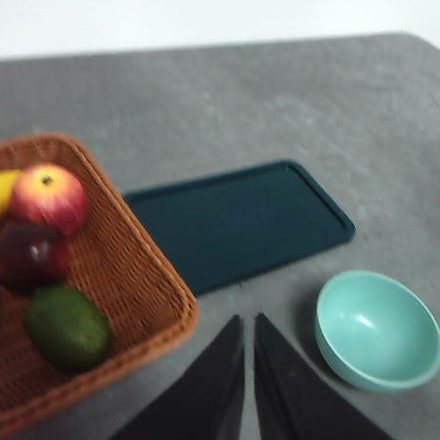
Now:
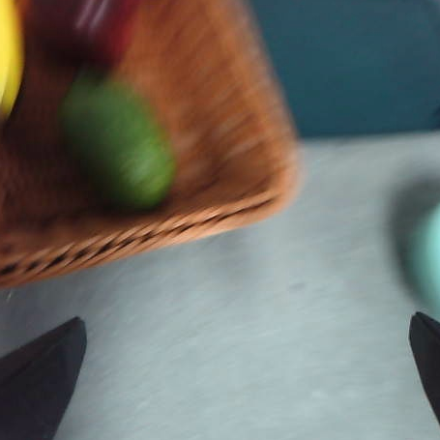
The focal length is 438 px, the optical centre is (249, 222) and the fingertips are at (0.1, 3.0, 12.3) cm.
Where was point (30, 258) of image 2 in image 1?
[11, 414]
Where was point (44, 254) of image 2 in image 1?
[21, 411]
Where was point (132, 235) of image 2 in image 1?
[82, 380]
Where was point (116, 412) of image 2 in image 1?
out of view
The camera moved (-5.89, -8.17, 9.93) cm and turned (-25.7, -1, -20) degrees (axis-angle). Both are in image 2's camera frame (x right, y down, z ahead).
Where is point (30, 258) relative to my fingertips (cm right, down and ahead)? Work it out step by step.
Match in image 1: (11, 414)
Lens distortion: small
Without the rotation = (11, 414) rotated by (25.7, 1, 20) degrees = (16, 125)
Parallax in y = 125 - 258 = -133 px
Pixels from centre = 125 - 222 = -97 px
Depth = (focal length · move down - pixels from centre · move ahead) / parallax = (438 · (-8.17) - (-97) · 9.93) / (-133) = (-3578.46 - (-963.21)) / (-133) = -2615.25 / (-133) = 19.7 cm
Right of the camera = (x - centre x) · depth / focal length = (30 - 249) · 19.7 / 438 = -9.8 cm
Down from the camera = (y - centre y) · depth / focal length = (258 - 222) · 19.7 / 438 = 1.6 cm
From the fingertips = (right, down, depth) - fingertips = (-9.8, 1.6, 19.7) - (0.1, 3.0, 12.3) = (-9.9, -1.4, 7.4) cm
Between the fingers? no
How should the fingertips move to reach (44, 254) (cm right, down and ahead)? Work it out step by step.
Match in image 1: (21, 411)
Lens distortion: small
Without the rotation = (21, 411) rotated by (25.7, 1, 20) degrees = (26, 126)
Parallax in y = 126 - 254 = -128 px
Pixels from centre = 126 - 222 = -96 px
Depth = (focal length · move down - pixels from centre · move ahead) / parallax = (438 · (-8.17) - (-96) · 9.93) / (-128) = (-3578.46 - (-953.28)) / (-128) = -2625.18 / (-128) = 20.5 cm
Right of the camera = (x - centre x) · depth / focal length = (44 - 249) · 20.5 / 438 = -9.6 cm
Down from the camera = (y - centre y) · depth / focal length = (254 - 222) · 20.5 / 438 = 1.5 cm
From the fingertips = (right, down, depth) - fingertips = (-9.6, 1.5, 20.5) - (0.1, 3.0, 12.3) = (-9.7, -1.5, 8.2) cm
Between the fingers? no
